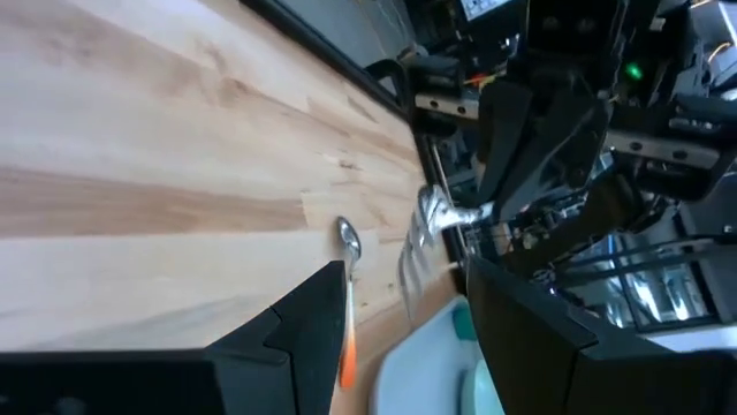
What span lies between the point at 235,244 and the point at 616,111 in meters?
0.250

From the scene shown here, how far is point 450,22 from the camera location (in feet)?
15.006

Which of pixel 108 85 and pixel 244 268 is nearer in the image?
pixel 108 85

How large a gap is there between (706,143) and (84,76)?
32.5cm

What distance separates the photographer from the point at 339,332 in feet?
0.305

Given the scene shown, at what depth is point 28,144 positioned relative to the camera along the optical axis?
168 mm

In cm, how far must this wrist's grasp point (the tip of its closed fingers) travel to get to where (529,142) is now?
13.3

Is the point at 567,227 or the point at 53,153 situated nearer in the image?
the point at 53,153

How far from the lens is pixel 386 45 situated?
4266 mm

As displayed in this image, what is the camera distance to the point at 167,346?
0.198 meters

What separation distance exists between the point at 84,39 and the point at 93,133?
0.056 meters

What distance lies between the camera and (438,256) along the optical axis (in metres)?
0.693

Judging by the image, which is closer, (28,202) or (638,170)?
(28,202)

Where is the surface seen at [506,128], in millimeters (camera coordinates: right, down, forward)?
(74, -46, 207)

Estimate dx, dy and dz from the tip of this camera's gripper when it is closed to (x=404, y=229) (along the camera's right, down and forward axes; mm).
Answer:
(40, 10, 470)

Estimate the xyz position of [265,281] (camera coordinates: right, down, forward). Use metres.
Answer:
(-0.080, 0.052, 0.278)

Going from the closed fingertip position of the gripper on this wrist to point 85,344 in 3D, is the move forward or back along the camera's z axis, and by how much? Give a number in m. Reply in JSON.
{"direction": "forward", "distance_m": 0.056}

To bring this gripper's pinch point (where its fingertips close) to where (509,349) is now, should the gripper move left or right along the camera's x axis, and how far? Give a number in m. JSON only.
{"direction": "right", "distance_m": 0.020}

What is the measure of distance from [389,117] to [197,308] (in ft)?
1.752

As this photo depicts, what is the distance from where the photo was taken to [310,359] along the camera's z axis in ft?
0.223

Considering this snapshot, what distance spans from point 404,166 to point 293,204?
376mm

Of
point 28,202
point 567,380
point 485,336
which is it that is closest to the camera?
point 567,380

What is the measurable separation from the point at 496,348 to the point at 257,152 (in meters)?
0.270

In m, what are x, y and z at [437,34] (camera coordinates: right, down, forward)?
(0.806, -2.212, 4.637)

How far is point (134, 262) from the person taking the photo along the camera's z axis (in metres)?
0.195

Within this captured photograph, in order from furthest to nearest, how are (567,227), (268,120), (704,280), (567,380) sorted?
(704,280) > (567,227) > (268,120) > (567,380)

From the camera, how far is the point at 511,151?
0.201 m
